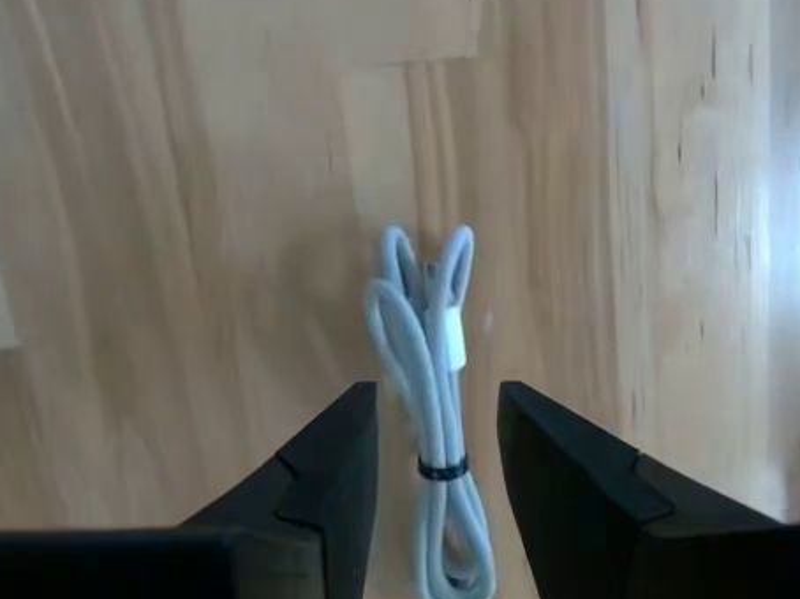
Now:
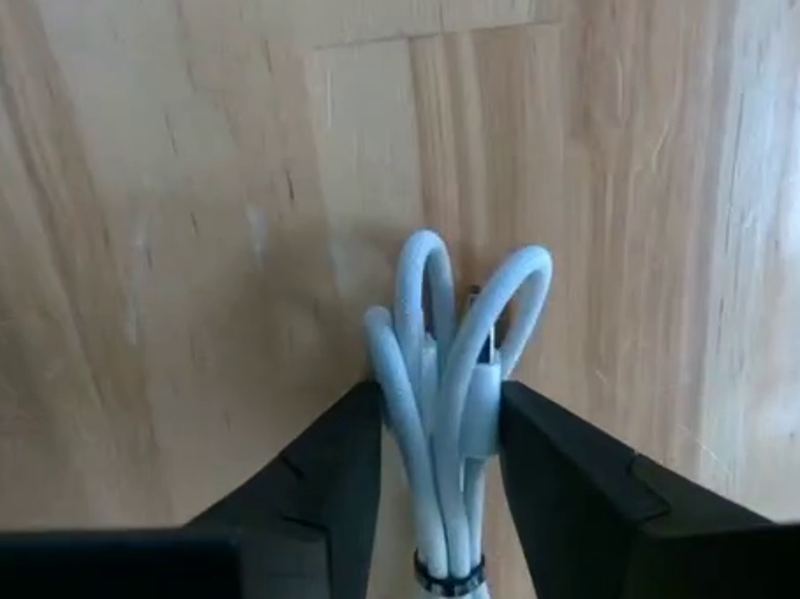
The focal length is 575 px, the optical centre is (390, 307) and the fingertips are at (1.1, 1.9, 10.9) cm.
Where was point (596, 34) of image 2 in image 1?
[519, 62]
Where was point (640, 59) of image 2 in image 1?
[549, 80]
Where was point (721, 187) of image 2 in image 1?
[611, 165]
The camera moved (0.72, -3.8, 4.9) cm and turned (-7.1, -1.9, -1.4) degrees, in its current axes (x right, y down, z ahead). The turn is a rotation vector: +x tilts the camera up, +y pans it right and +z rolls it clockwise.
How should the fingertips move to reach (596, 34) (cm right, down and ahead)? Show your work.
Match in image 1: (519, 62)
Lens distortion: small
Without the rotation = (519, 62) rotated by (7.1, 1.9, 1.4) degrees = (556, -26)
Parallax in y = -26 - 34 = -60 px
Pixels from centre = -26 - 307 = -333 px
Depth = (focal length · move down - pixels from centre · move ahead) / parallax = (575 · (-3.8) - (-333) · 4.9) / (-60) = (-2185 - (-1631.7)) / (-60) = -553.3 / (-60) = 9.2 cm
Right of the camera = (x - centre x) · depth / focal length = (596 - 390) · 9.2 / 575 = 3.3 cm
Down from the camera = (y - centre y) · depth / focal length = (34 - 307) · 9.2 / 575 = -4.4 cm
From the fingertips = (right, down, depth) - fingertips = (3.3, -4.4, 9.2) - (1.1, 1.9, 10.9) = (2.2, -6.3, -1.7) cm
Between the fingers? no
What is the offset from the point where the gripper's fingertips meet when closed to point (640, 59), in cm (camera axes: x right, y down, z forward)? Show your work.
Match in image 1: (549, 80)
Lens distortion: small
Without the rotation = (549, 80) rotated by (7.1, 1.9, 1.4) degrees = (587, -5)
Parallax in y = -5 - 59 = -64 px
Pixels from centre = -5 - 307 = -312 px
Depth = (focal length · move down - pixels from centre · move ahead) / parallax = (575 · (-3.8) - (-312) · 4.9) / (-64) = (-2185 - (-1528.8)) / (-64) = -656.2 / (-64) = 10.3 cm
Right of the camera = (x - centre x) · depth / focal length = (640 - 390) · 10.3 / 575 = 4.5 cm
Down from the camera = (y - centre y) · depth / focal length = (59 - 307) · 10.3 / 575 = -4.4 cm
From the fingertips = (right, down, depth) - fingertips = (4.5, -4.4, 10.3) - (1.1, 1.9, 10.9) = (3.4, -6.3, -0.6) cm
Between the fingers? no
